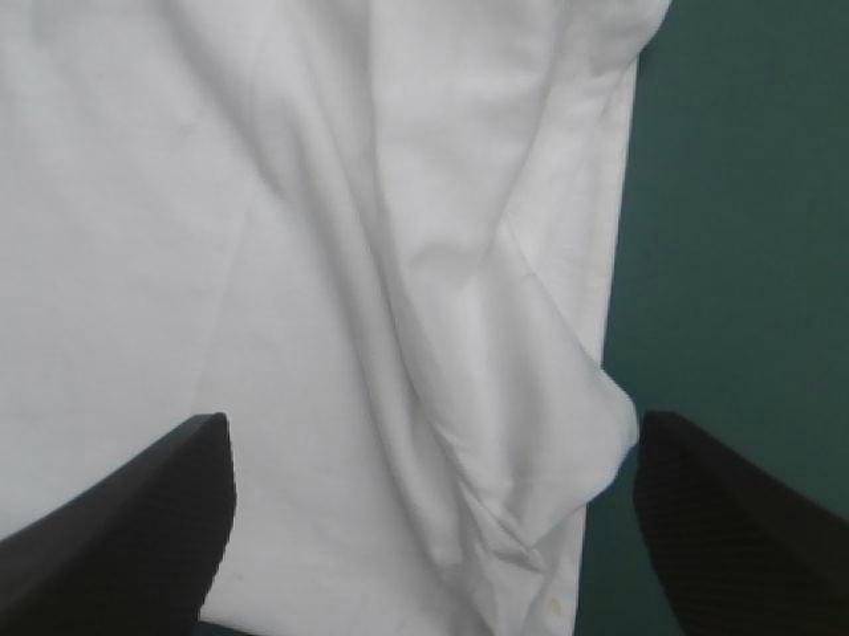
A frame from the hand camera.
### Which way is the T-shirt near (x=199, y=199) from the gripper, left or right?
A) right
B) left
B)

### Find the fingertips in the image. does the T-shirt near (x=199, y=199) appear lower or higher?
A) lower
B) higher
B)

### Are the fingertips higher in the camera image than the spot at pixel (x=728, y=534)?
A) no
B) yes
B)

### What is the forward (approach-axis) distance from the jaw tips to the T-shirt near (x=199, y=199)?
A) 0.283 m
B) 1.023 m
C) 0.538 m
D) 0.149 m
D)

